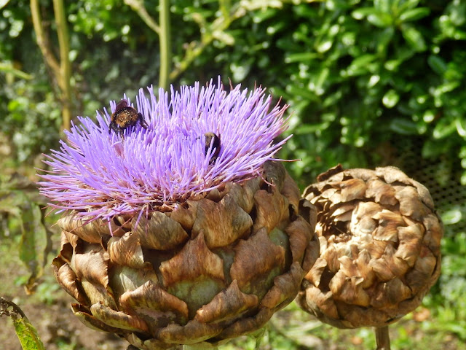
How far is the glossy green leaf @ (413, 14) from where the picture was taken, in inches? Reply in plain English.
The glossy green leaf @ (413, 14) sits 50.1 inches from the camera.
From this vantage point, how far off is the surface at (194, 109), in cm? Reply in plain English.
From the viewpoint of this photo, the surface at (194, 109) is 81.2 centimetres away.
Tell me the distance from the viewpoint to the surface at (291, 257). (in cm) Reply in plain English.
The camera is separated from the surface at (291, 257) by 72.8 centimetres.
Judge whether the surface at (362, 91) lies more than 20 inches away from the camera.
Yes.
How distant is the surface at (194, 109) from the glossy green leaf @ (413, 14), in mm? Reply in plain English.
The straight-line distance between the glossy green leaf @ (413, 14) and the surface at (194, 109) is 568 millimetres.
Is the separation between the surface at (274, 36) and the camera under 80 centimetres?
No.
